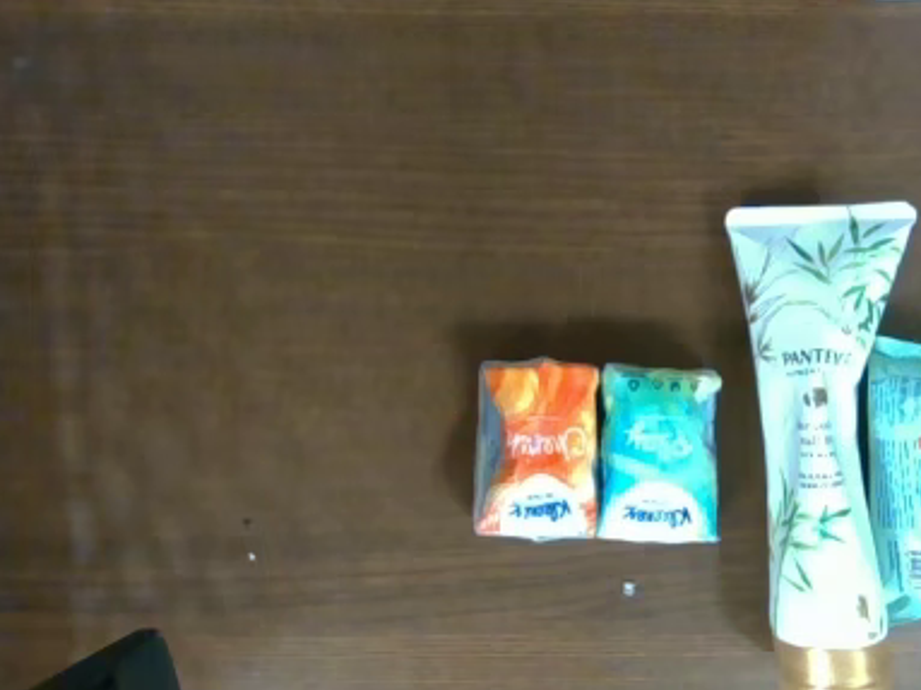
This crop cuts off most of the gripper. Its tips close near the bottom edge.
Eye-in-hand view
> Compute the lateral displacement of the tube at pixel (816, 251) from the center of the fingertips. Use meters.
Probably 0.10 m right.
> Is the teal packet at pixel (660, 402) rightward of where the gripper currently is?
Yes
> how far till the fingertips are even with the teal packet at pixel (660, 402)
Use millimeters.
Something like 220 mm.
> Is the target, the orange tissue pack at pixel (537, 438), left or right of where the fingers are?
Left, judging by the image.
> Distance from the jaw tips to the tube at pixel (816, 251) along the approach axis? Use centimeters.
The tube at pixel (816, 251): 24 cm.
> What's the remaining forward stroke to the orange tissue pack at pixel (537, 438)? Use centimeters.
Estimated 21 cm.
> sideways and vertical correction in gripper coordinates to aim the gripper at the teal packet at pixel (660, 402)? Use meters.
It's 0.04 m right and 0.07 m down.
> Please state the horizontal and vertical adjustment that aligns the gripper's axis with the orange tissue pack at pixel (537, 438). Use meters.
You'd move 0.01 m left and 0.09 m down.
